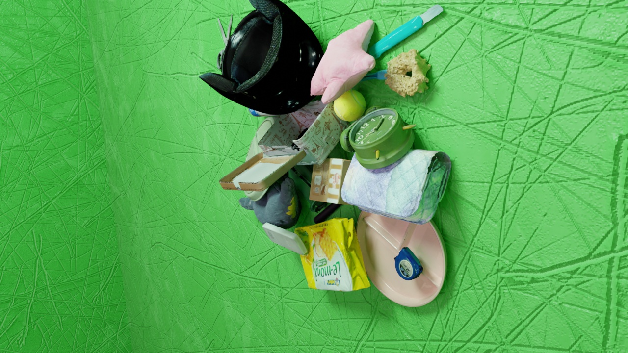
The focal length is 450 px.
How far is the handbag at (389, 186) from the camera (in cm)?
84.2
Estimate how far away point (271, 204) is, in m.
1.130
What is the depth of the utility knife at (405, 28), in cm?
82.0
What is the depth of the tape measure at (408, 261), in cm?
86.2
